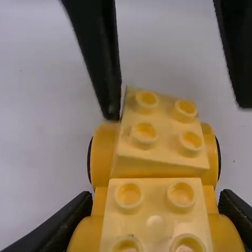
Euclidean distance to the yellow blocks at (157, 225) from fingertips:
0.04 meters
